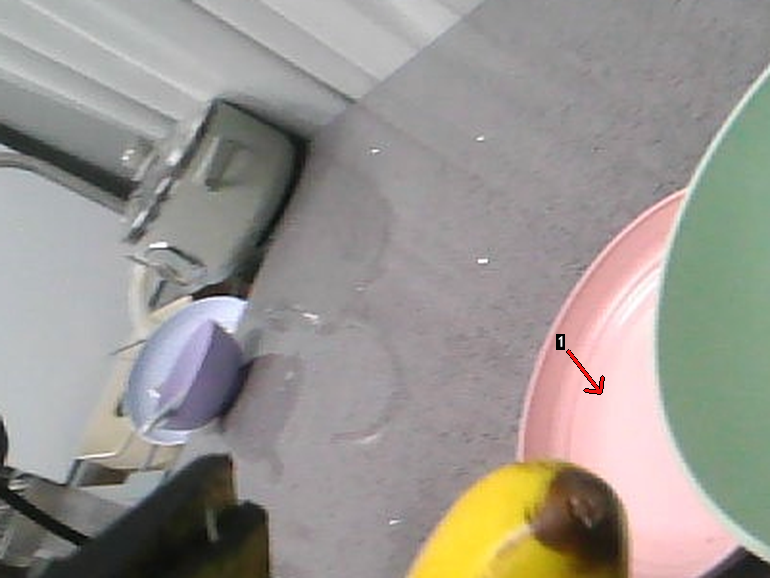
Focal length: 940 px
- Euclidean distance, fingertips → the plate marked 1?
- 14.4 inches
